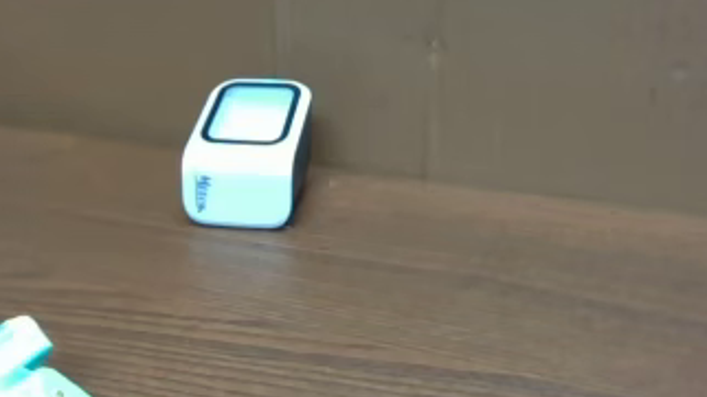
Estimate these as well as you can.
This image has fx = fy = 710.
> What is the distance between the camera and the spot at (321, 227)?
57.2 cm.
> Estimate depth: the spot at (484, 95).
61.2 cm.
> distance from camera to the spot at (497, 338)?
43.6 cm.
